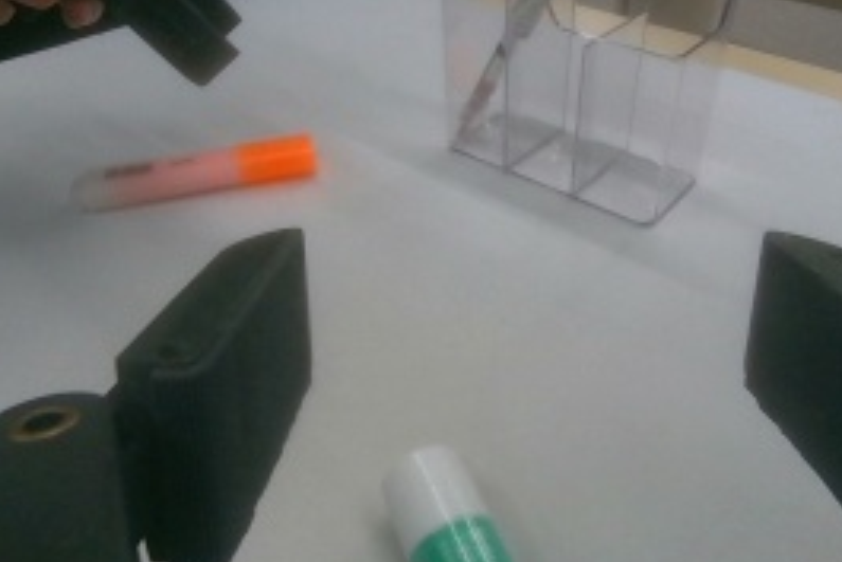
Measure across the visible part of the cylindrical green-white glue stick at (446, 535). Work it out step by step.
Actual size ≈ 2.5 cm
Opposite edges: (403, 552), (490, 520)
Apparent size = √((490 − 403)² + (552 − 520)²) = 93 px
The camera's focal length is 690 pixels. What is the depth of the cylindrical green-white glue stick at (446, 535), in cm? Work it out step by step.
Distance = focal length × actual size / apparent size = 690 × 2.5 / 93 = 18.5 cm
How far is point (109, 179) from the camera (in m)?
0.341
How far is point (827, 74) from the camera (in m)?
0.523
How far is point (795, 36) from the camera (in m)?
1.719
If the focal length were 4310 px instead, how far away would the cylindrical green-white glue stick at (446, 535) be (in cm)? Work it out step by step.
Distance = focal length × actual size / apparent size = 4310 × 2.5 / 93 = 115.9 cm
